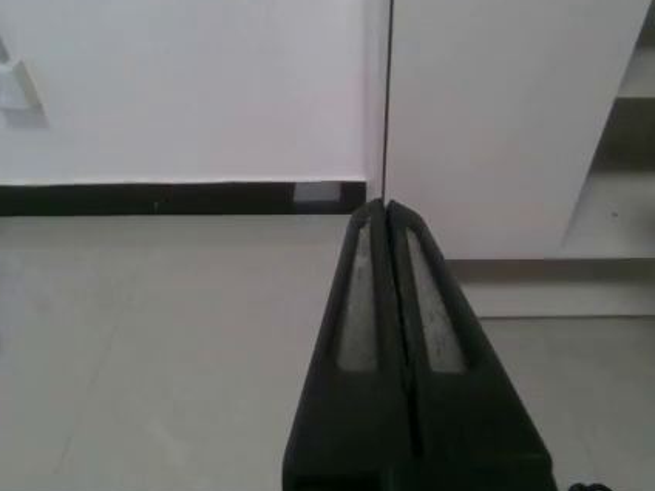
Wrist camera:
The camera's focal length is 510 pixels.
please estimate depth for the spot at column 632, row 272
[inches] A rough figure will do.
30in
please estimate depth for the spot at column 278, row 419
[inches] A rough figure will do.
24in
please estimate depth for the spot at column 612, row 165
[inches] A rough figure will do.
29in
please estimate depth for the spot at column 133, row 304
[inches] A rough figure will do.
29in
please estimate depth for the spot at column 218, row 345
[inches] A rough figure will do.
27in
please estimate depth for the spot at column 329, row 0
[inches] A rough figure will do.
26in
